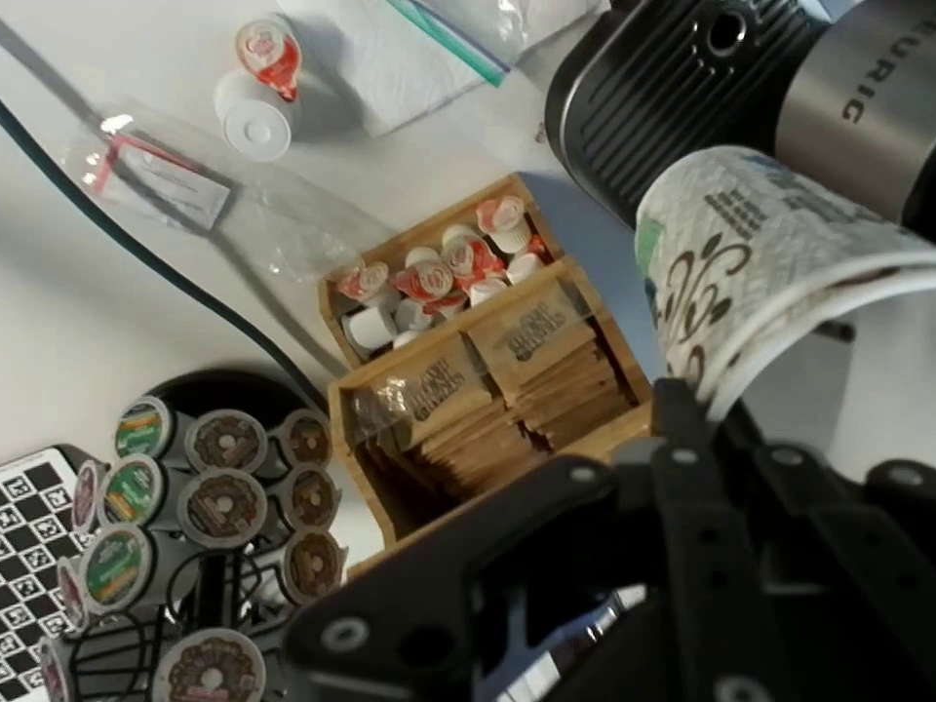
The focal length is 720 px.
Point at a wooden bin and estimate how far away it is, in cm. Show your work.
Pixel: (476, 381)
Edge pixels: (354, 481), (621, 336)
Apparent size = √((621 - 354)² + (481 - 336)²) = 304 px
True size ≈ 16.5 cm
Depth = focal length · true size / apparent size = 720 · 16.5 / 304 = 39.1 cm
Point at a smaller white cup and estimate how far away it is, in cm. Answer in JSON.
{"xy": [368, 325], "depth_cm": 50.0}
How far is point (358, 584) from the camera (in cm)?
9.3
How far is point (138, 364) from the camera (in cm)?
52.5
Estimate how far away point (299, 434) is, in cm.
53.3
